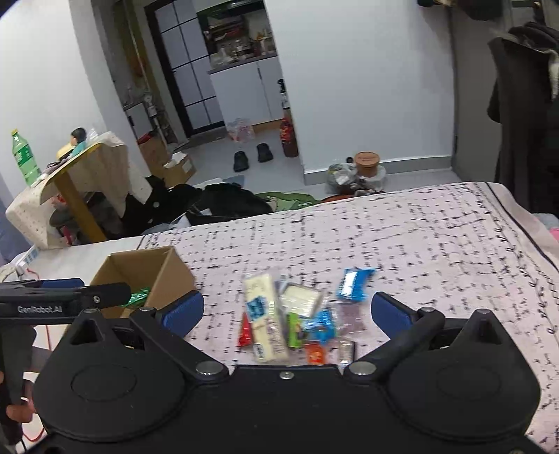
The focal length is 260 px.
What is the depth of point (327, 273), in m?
0.389
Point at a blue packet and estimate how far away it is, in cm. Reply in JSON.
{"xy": [352, 283], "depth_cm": 33.1}
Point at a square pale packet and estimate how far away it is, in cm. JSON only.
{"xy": [300, 298], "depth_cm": 34.1}
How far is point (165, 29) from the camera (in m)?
2.156
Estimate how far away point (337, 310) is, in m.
0.331
